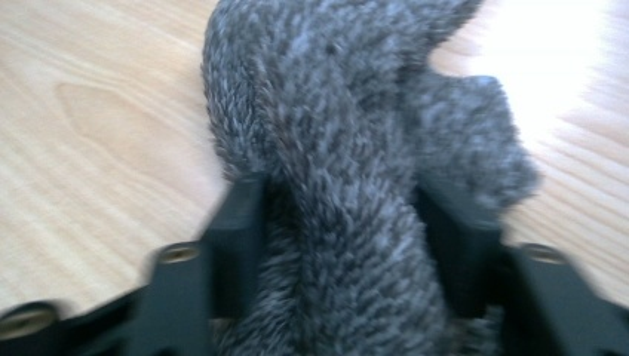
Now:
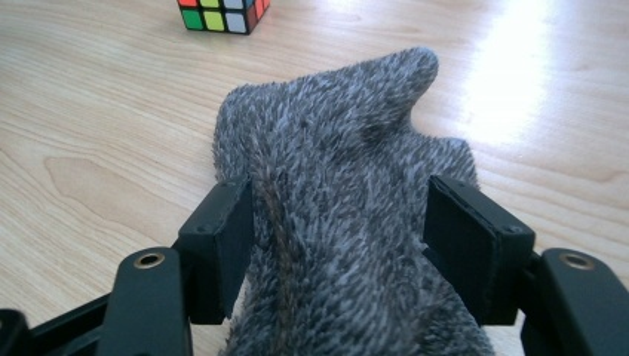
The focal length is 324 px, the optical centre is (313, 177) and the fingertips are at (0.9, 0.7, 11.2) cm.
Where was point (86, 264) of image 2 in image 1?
[111, 227]
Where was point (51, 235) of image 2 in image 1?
[66, 183]
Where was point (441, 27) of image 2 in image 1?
out of view
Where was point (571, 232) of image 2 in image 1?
out of view
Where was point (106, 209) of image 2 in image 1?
[134, 158]
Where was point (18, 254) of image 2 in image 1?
[26, 203]
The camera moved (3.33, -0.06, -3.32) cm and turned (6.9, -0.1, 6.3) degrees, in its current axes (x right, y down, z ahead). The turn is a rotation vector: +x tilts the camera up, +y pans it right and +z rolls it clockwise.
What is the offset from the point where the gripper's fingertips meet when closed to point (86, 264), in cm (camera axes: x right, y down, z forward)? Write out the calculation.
In image 1: (111, 227)
Lens distortion: small
Without the rotation = (111, 227) rotated by (-6.9, 0.1, -6.3) degrees = (115, 291)
Disparity in x = 115 − 86 = 29 px
Pixels from centre = 115 − 313 = -198 px
Depth = (focal length × move right − pixels from centre × move ahead) ÷ disparity = (324 × 3.33 − (-198) × (-3.32)) ÷ 29 = (1078.92 − 657.36) ÷ 29 = 421.56 ÷ 29 = 14.5 cm
Right of the camera ≈ -10.3 cm
Down from the camera ≈ 4.0 cm
From the fingertips = (right, down, depth) − fingertips = (-10.3, 4.0, 14.5) − (0.9, 0.7, 11.2) = (-11.2, 3.3, 3.3) cm
Between the fingers? no
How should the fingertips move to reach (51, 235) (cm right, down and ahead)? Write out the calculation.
In image 1: (66, 183)
Lens distortion: small
Without the rotation = (66, 183) rotated by (-6.9, 0.1, -6.3) degrees = (68, 250)
Disparity in x = 68 − 51 = 17 px
Pixels from centre = 68 − 313 = -245 px
Depth = (focal length × move right − pixels from centre × move ahead) ÷ disparity = (324 × 3.33 − (-245) × (-3.32)) ÷ 17 = (1078.92 − 813.4) ÷ 17 = 265.52 ÷ 17 = 15.6 cm
Right of the camera ≈ -12.8 cm
Down from the camera ≈ 2.8 cm
From the fingertips = (right, down, depth) − fingertips = (-12.8, 2.8, 15.6) − (0.9, 0.7, 11.2) = (-13.7, 2.1, 4.4) cm
Between the fingers? no
